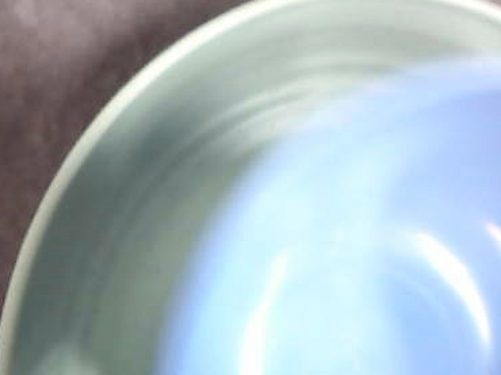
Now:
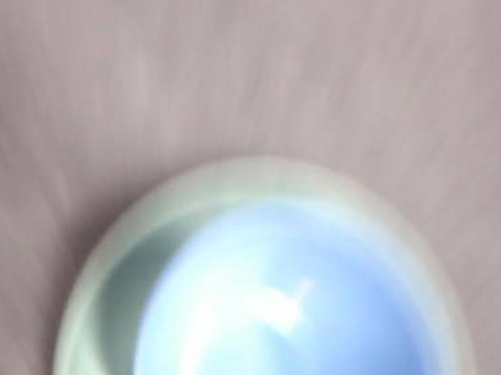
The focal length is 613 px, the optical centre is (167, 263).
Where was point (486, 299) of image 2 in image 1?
out of view
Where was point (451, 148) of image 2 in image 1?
out of view
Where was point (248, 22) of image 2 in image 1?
out of view
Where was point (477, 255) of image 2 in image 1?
out of view
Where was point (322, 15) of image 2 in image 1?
out of view
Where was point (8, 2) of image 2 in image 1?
out of view
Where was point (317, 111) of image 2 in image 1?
out of view
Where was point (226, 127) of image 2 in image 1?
out of view
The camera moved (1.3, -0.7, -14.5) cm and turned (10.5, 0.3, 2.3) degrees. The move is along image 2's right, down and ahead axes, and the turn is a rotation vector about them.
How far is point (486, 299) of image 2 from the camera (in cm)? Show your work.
Match in image 1: out of view, so can't triangulate
Depth by eye ≈ 36.0 cm
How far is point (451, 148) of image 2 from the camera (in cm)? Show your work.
Match in image 1: out of view, so can't triangulate
Depth by eye ≈ 37.5 cm
